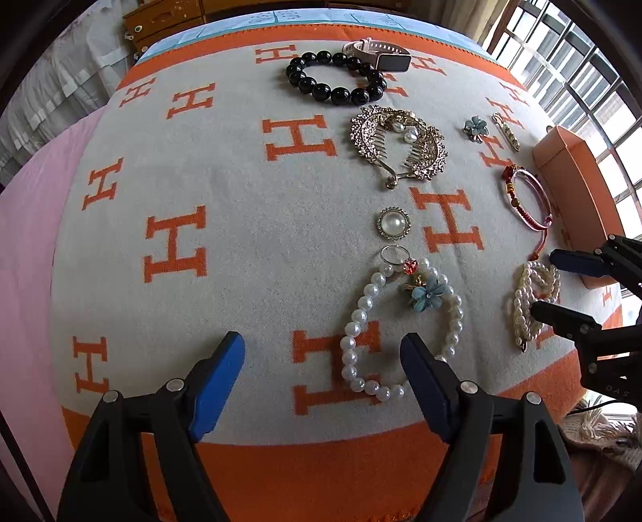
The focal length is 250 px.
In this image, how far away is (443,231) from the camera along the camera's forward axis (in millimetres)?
139

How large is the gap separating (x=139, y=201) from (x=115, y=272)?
5.3 cm

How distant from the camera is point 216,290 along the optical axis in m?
0.125

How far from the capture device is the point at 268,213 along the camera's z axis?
13.6 cm

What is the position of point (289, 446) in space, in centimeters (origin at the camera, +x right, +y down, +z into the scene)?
(-1.6, 9.2, 10.7)

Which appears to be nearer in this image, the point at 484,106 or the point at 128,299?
the point at 128,299

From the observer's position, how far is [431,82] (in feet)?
0.602

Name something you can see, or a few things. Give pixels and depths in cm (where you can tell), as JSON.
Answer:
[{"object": "blanket", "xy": [240, 249], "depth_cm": 13.1}, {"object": "round pearl brooch", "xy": [393, 223], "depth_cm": 13.7}, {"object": "round pearl bracelet", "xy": [361, 321]}, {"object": "small ring", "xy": [395, 253]}]

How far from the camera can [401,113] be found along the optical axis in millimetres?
148

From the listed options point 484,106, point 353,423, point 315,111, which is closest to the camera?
point 353,423

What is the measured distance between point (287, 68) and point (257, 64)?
51 mm

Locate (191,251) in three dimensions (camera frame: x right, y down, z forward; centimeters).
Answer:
(-7.4, -1.2, 12.9)

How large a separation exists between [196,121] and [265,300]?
0.158 metres

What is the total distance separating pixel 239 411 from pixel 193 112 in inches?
8.83

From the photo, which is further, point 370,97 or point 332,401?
point 370,97

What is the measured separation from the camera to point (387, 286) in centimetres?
12.9

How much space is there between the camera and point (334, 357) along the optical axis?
0.120 metres

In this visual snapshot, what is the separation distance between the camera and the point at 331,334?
122 millimetres
